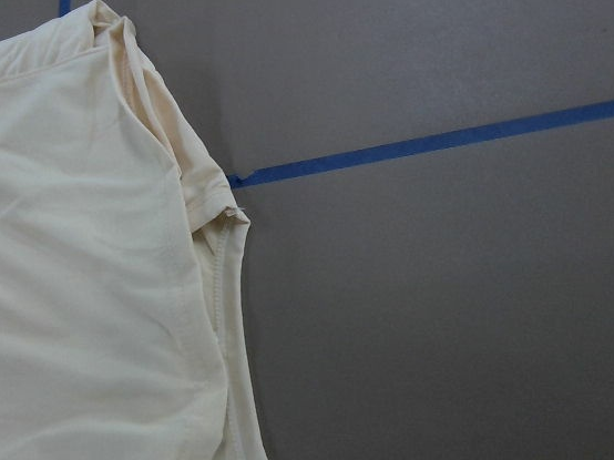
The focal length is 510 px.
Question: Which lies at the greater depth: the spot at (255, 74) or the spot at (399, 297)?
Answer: spot at (255, 74)

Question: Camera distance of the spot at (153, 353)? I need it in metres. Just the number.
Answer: 0.291

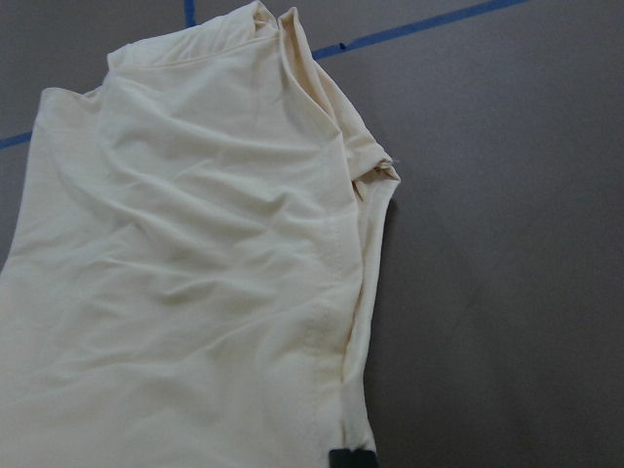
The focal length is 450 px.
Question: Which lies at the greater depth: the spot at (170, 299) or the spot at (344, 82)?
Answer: spot at (344, 82)

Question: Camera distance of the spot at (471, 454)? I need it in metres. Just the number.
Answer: 0.240

